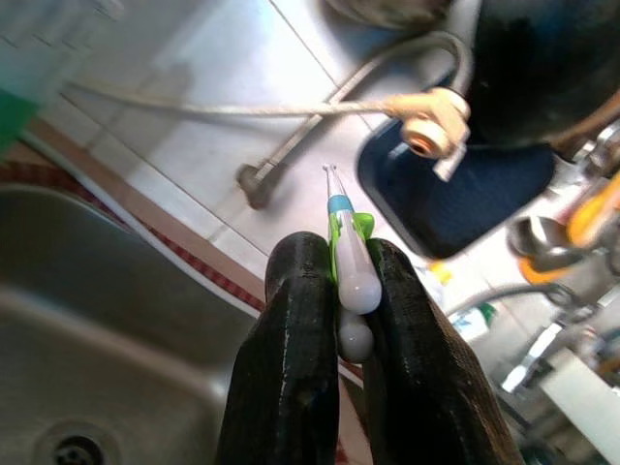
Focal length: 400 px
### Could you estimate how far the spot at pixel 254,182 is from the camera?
47.0 cm

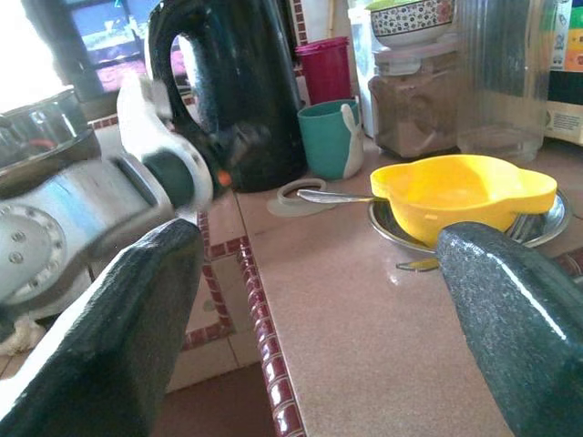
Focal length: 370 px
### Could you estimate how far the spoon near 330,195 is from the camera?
36.1 cm

